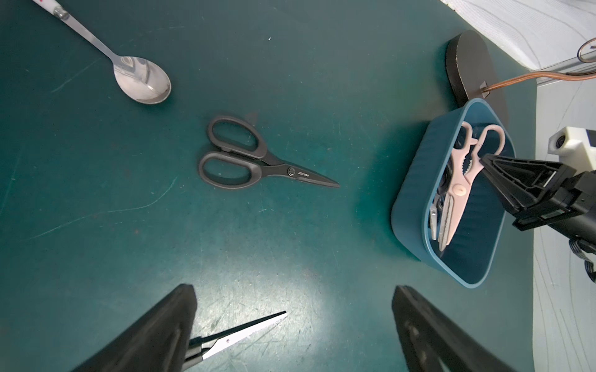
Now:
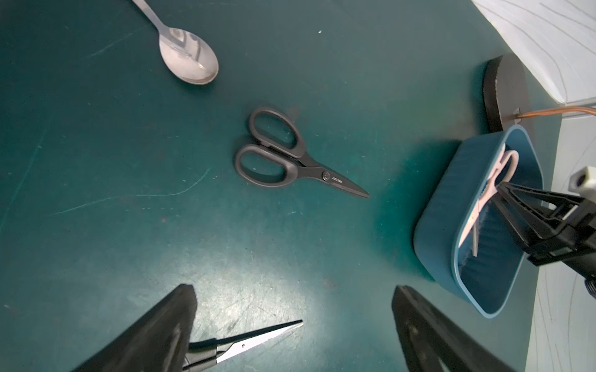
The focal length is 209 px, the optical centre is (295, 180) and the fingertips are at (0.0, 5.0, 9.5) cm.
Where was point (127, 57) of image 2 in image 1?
[85, 88]
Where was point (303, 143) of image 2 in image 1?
[264, 143]
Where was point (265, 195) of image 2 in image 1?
[234, 196]
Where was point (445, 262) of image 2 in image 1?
[420, 239]
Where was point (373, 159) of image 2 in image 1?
[339, 150]
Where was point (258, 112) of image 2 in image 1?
[215, 121]
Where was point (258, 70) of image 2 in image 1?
[212, 83]
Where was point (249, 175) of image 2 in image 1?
[214, 180]
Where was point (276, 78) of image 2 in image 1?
[230, 88]
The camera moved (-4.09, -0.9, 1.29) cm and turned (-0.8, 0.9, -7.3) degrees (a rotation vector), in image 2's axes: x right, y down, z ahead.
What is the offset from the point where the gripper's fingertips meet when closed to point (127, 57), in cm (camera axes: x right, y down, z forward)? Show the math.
In image 1: (85, 88)
Lens distortion: small
Corrected for the turn = (85, 88) rotated by (0.8, -0.9, 7.3) degrees = (91, 56)
Disparity in x = 91 − 127 = -36 px
Pixels from centre = 91 − 295 = -204 px
Depth = (focal length × move right − pixels from centre × move ahead) / disparity = (209 × (-4.09) − (-204) × 1.29) / (-36) = (-854.81 − (-263.16)) / (-36) = -591.65 / (-36) = 16.4 cm
Right of the camera ≈ -13.2 cm
Down from the camera ≈ -9.1 cm
From the fingertips = (right, down, depth) − fingertips = (-13.2, -9.1, 16.4) − (0.0, 5.0, 9.5) = (-13.2, -14.1, 6.9) cm
Would closing now pinch that exact spot? no
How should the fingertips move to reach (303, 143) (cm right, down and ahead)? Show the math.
In image 1: (264, 143)
Lens distortion: small
Corrected for the turn = (264, 143) rotated by (0.8, -0.9, 7.3) degrees = (266, 136)
Disparity in x = 266 − 303 = -37 px
Pixels from centre = 266 − 295 = -29 px
Depth = (focal length × move right − pixels from centre × move ahead) / disparity = (209 × (-4.09) − (-29) × 1.29) / (-37) = (-854.81 − (-37.41)) / (-37) = -817.4 / (-37) = 22.1 cm
Right of the camera ≈ 0.9 cm
Down from the camera ≈ -3.7 cm
From the fingertips = (right, down, depth) − fingertips = (0.9, -3.7, 22.1) − (0.0, 5.0, 9.5) = (0.9, -8.7, 12.6) cm
Would closing now pinch that exact spot? no
